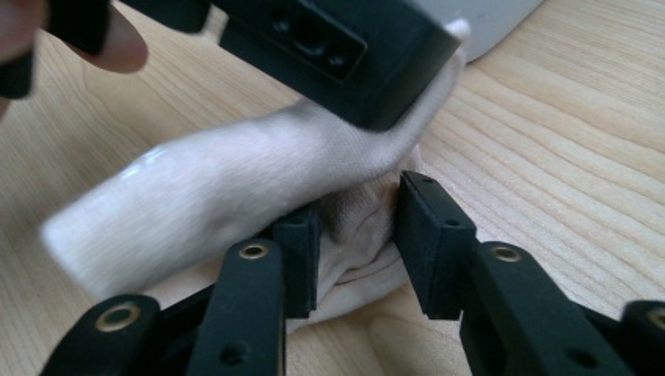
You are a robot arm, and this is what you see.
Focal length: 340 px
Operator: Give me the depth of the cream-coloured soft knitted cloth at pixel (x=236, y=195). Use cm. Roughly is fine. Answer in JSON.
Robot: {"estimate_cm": 7}
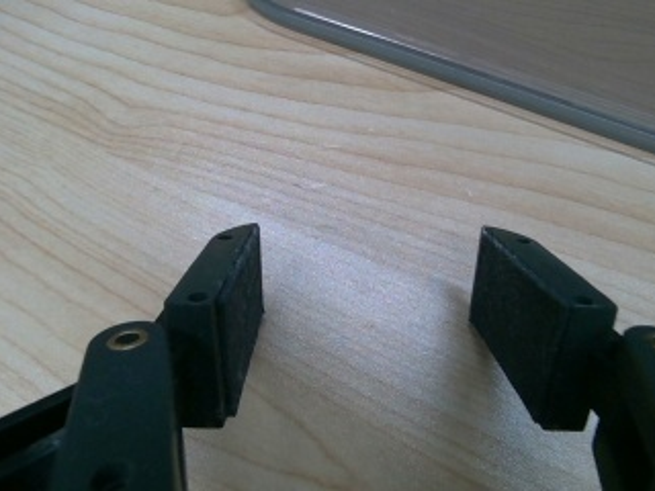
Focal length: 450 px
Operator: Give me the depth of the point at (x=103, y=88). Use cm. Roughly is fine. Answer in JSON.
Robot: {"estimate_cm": 15}
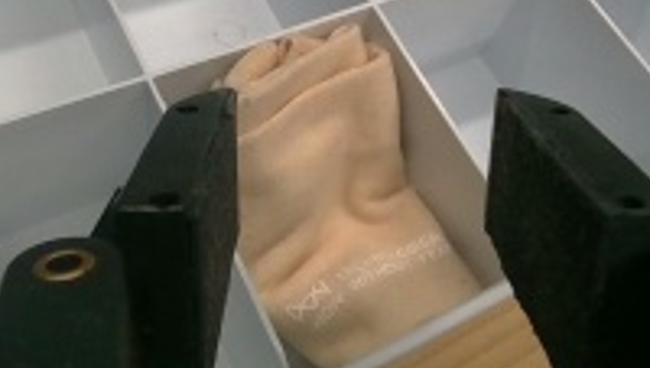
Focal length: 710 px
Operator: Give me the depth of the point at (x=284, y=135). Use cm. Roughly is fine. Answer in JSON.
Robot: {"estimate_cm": 16}
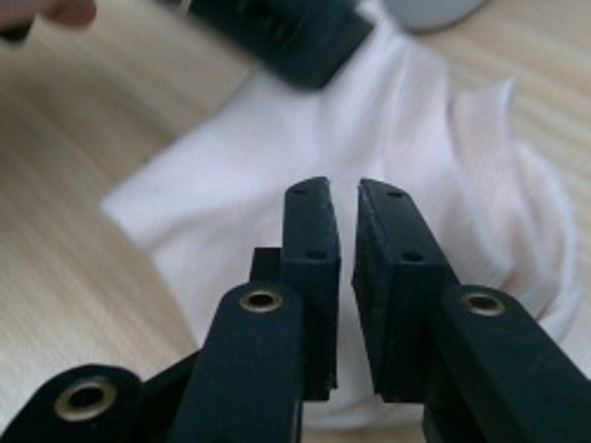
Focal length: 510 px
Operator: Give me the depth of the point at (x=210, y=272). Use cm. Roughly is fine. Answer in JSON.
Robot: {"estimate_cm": 10}
